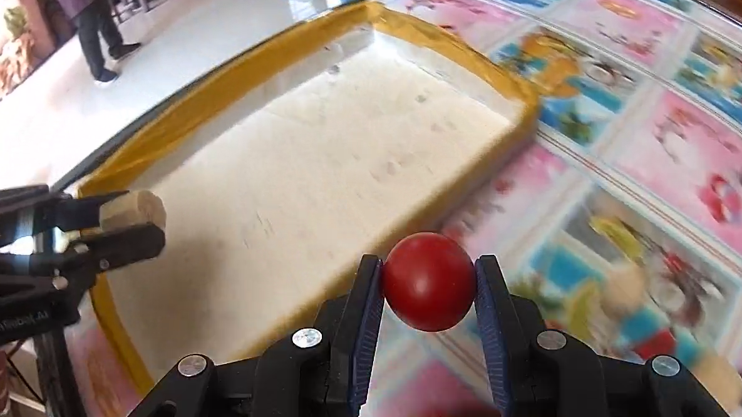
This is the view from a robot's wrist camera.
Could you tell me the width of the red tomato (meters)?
0.030m
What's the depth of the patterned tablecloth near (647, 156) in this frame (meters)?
0.249m
